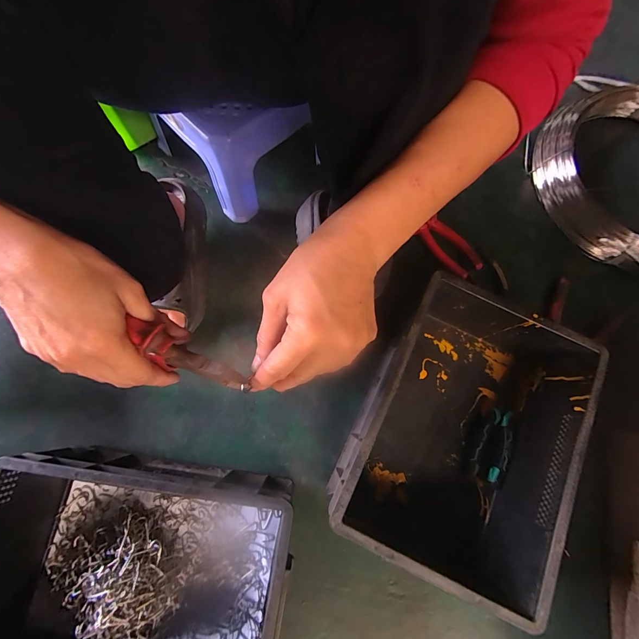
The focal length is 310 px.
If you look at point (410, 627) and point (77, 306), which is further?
point (410, 627)

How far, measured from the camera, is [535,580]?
32.6 centimetres

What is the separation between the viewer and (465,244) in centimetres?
52.1

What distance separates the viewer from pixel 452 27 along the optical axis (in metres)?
0.165

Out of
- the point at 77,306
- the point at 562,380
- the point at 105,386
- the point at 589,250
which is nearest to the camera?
the point at 77,306

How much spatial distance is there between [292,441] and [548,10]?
48.5cm

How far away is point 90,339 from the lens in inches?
7.41

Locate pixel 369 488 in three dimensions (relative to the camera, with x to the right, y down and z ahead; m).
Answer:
(0.072, 0.242, 0.431)

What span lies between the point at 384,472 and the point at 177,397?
33.1 centimetres

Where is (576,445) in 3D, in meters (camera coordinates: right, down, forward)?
(0.308, 0.151, 0.358)

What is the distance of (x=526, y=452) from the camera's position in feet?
1.412

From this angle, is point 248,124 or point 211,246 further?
point 211,246

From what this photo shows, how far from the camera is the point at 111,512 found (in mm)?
424

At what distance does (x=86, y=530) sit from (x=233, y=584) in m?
0.213

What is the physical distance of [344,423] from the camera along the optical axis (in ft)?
1.534

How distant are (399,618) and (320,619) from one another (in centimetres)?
10.5

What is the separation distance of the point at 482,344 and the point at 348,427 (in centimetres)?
25.7

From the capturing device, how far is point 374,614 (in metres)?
0.397

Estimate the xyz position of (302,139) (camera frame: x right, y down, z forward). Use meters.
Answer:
(-0.030, -0.328, 0.567)

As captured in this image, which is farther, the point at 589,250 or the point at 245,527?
the point at 589,250

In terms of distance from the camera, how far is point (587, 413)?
0.364 m

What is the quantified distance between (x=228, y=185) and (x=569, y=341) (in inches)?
20.72

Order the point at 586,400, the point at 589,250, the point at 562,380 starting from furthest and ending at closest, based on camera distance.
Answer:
the point at 589,250, the point at 562,380, the point at 586,400
